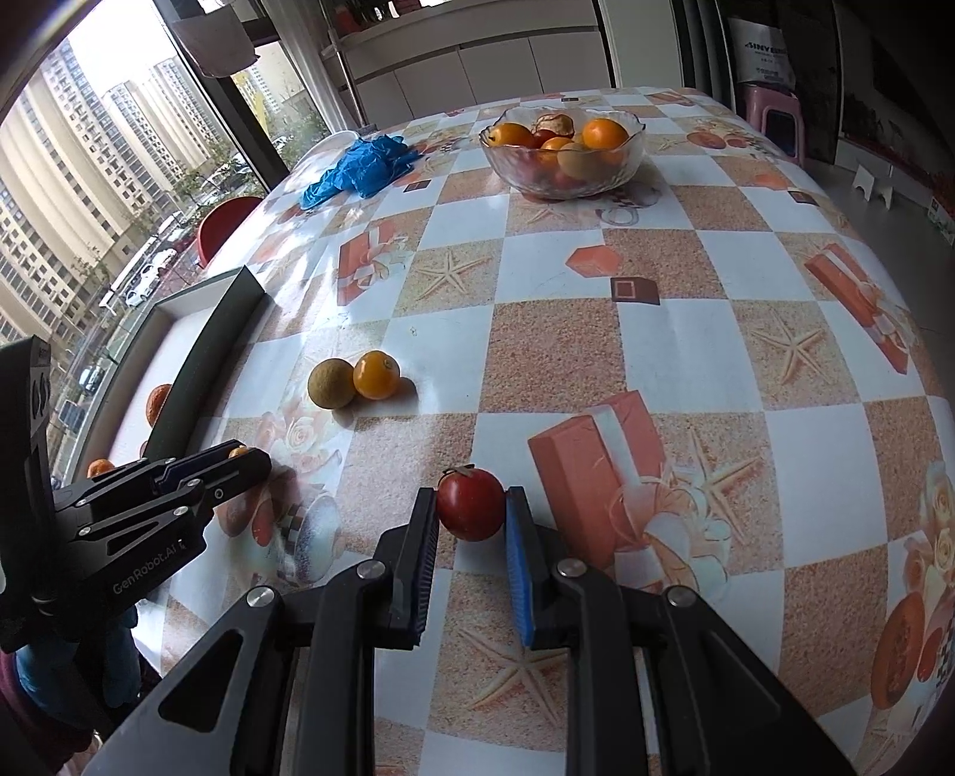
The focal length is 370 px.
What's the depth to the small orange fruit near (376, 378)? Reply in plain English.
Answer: It's roughly 16 cm from the lens.
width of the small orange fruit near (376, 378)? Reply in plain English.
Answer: About 2 cm.
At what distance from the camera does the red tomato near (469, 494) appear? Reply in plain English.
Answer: The red tomato near (469, 494) sits about 11 cm away.
